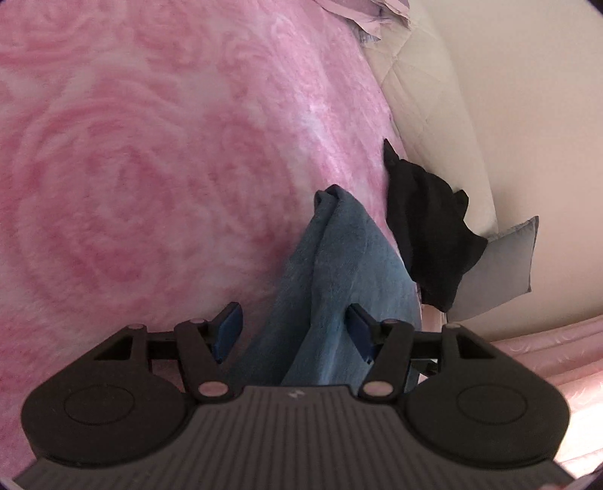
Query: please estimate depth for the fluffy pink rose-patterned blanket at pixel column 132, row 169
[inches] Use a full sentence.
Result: The estimated depth of the fluffy pink rose-patterned blanket at pixel column 132, row 169 from the camera is 4.5 inches.
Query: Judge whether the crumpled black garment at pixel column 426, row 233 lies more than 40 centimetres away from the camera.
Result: Yes.
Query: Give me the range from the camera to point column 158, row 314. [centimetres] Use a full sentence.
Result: The range from the camera to point column 158, row 314 is 11.2 centimetres.
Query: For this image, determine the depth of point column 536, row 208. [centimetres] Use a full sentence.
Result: The camera sees point column 536, row 208 at a depth of 79.5 centimetres.
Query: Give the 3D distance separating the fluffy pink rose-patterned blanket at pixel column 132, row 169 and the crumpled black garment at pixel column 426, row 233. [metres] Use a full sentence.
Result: Going straight from the fluffy pink rose-patterned blanket at pixel column 132, row 169 to the crumpled black garment at pixel column 426, row 233 covers 0.529 metres.
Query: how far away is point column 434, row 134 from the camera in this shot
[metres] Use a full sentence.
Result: In this image, the depth of point column 434, row 134 is roughly 0.720 metres.
